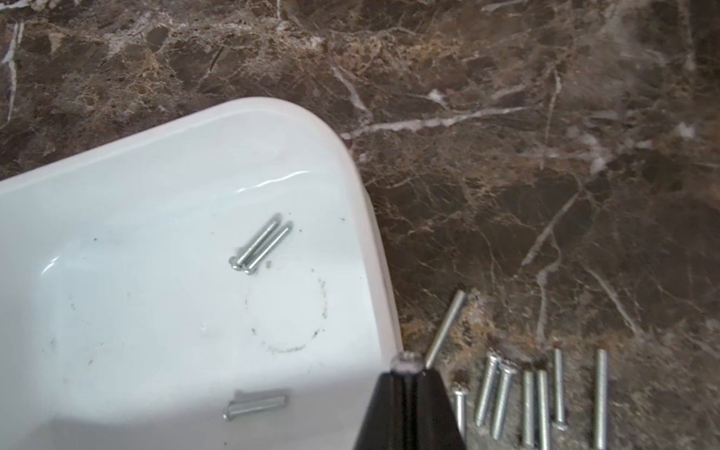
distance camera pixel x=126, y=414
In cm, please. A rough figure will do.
24

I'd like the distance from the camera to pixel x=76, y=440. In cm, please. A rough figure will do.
25

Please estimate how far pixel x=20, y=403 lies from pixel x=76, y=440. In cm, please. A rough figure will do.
4

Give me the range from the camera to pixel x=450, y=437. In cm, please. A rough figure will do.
7

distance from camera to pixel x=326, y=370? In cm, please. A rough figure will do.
21

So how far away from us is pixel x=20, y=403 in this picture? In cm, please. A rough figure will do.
25

